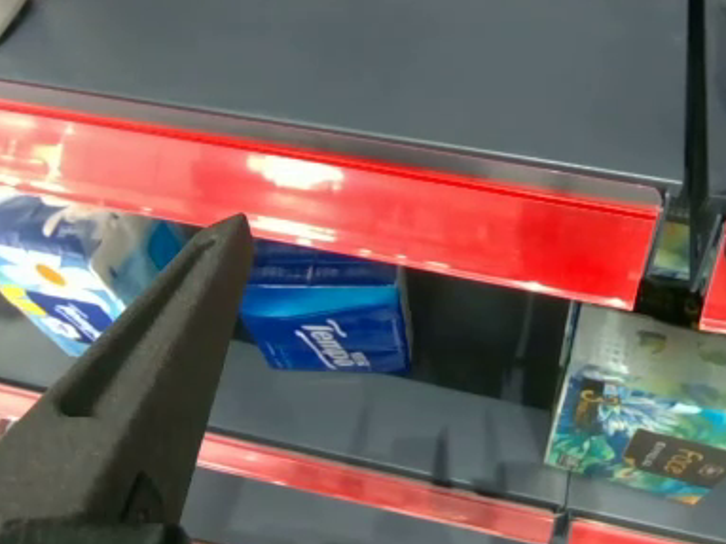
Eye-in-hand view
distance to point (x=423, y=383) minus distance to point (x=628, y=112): 40.6 centimetres
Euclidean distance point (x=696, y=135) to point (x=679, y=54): 4.3 centimetres
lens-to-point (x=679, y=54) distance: 24.0 centimetres
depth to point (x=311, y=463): 62.0 centimetres
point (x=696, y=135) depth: 22.1 centimetres
